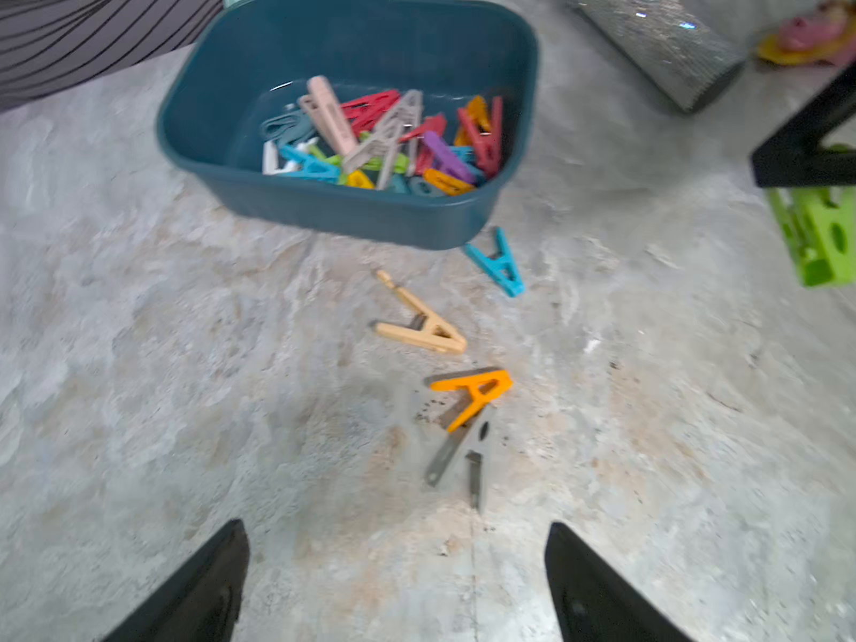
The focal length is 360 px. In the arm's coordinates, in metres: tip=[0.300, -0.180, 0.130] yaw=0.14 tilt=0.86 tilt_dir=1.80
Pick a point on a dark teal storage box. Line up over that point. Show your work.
Dark teal storage box: at (453, 50)
Spot straight below the gripper: (418, 505)
Offset right in the image ≈ 0.040 m
Offset up in the image ≈ 0.302 m
Image right, in the arm's axes = (cos(yaw), sin(yaw)) = (cos(0.14), sin(0.14)) = (0.990, 0.140)
Image up, in the arm's axes = (-sin(yaw), cos(yaw)) = (-0.140, 0.990)
Move = offset right · image right + offset up · image up = 0.040 · (0.990, 0.140) + 0.302 · (-0.140, 0.990) = (-0.003, 0.305) m
New position = tip + move = (0.300, -0.180) + (-0.003, 0.305) = (0.297, 0.125) m
Distance to move = √((-0.003)² + 0.305²) = 0.305 m
Lined up before the move (within 0.02 m)? 0.305 ≥ 0.02, so no
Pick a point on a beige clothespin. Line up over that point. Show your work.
Beige clothespin: at (436, 335)
Spot straight below the gripper: (418, 505)
Offset right in the image ≈ 0.015 m
Offset up in the image ≈ 0.095 m
Image right, in the arm's axes = (cos(yaw), sin(yaw)) = (cos(0.14), sin(0.14)) = (0.990, 0.140)
Image up, in the arm's axes = (-sin(yaw), cos(yaw)) = (-0.140, 0.990)
Move = offset right · image right + offset up · image up = 0.015 · (0.990, 0.140) + 0.095 · (-0.140, 0.990) = (0.002, 0.096) m
New position = tip + move = (0.300, -0.180) + (0.002, 0.096) = (0.302, -0.084) m
Distance to move = √(0.002² + 0.096²) = 0.096 m
Lined up before the move (within 0.02 m)? 0.096 ≥ 0.02, so no
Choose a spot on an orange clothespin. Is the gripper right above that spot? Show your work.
Orange clothespin: at (486, 386)
Spot straight below the gripper: (418, 505)
Offset right in the image ≈ 0.044 m
Offset up in the image ≈ 0.063 m
Image right, in the arm's axes = (cos(yaw), sin(yaw)) = (cos(0.14), sin(0.14)) = (0.990, 0.140)
Image up, in the arm's axes = (-sin(yaw), cos(yaw)) = (-0.140, 0.990)
Move = offset right · image right + offset up · image up = 0.044 · (0.990, 0.140) + 0.063 · (-0.140, 0.990) = (0.035, 0.069) m
New position = tip + move = (0.300, -0.180) + (0.035, 0.069) = (0.335, -0.111) m
Distance to move = √(0.035² + 0.069²) = 0.077 m
Lined up (within 0.02 m)? 0.077 ≥ 0.02, so no
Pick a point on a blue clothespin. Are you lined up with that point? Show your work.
Blue clothespin: at (500, 266)
Spot straight below the gripper: (418, 505)
Offset right in the image ≈ 0.061 m
Offset up in the image ≈ 0.139 m
Image right, in the arm's axes = (cos(yaw), sin(yaw)) = (cos(0.14), sin(0.14)) = (0.990, 0.140)
Image up, in the arm's axes = (-sin(yaw), cos(yaw)) = (-0.140, 0.990)
Move = offset right · image right + offset up · image up = 0.061 · (0.990, 0.140) + 0.139 · (-0.140, 0.990) = (0.041, 0.146) m
New position = tip + move = (0.300, -0.180) + (0.041, 0.146) = (0.341, -0.034) m
Distance to move = √(0.041² + 0.146²) = 0.152 m
Lined up (within 0.02 m)? 0.152 ≥ 0.02, so no
